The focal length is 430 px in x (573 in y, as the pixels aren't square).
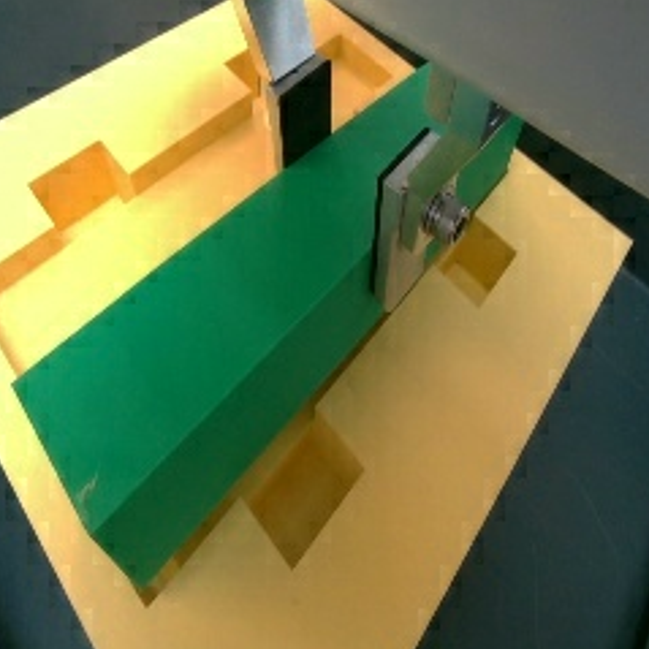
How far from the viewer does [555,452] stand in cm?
20.5

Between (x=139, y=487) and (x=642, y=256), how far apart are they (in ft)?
0.934

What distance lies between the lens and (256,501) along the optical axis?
0.484 feet

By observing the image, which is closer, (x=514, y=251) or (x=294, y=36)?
(x=294, y=36)

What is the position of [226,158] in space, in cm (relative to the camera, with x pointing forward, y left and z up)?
(20.5, 4.7, 6.0)

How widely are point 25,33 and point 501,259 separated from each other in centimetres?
34.1

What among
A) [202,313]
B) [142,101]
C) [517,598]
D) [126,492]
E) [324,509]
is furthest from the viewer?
[142,101]

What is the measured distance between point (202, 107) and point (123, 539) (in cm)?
16.1

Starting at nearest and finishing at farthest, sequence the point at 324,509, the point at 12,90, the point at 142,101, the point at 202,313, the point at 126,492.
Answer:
the point at 126,492 → the point at 202,313 → the point at 324,509 → the point at 142,101 → the point at 12,90

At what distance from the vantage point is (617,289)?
252 mm

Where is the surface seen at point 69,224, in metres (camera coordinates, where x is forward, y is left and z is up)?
(0.196, 0.119, 0.035)

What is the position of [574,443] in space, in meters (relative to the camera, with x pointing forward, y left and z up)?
(0.208, -0.123, -0.044)

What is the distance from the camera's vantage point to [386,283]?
0.125 meters

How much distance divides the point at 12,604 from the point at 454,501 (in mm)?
165

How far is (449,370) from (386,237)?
5.7 centimetres

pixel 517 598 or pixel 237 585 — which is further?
pixel 517 598

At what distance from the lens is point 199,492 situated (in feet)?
0.354

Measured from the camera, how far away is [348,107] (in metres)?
0.229

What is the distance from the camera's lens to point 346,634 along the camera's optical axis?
0.116 meters

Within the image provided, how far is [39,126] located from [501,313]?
0.685 ft

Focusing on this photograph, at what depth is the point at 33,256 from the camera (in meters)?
0.166

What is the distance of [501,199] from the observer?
0.196m

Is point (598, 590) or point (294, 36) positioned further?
point (598, 590)
